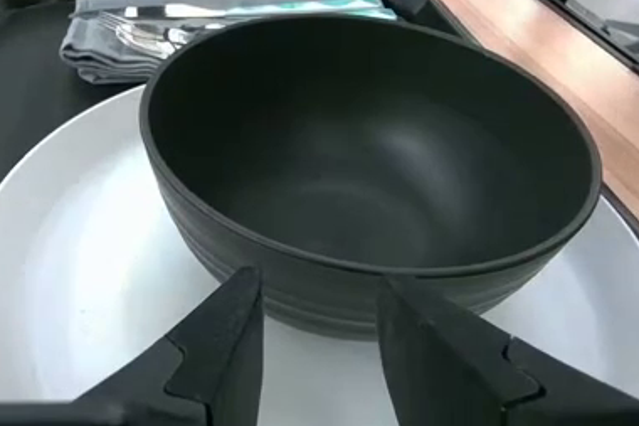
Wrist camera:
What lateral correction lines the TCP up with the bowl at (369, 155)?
0.032 m to the right

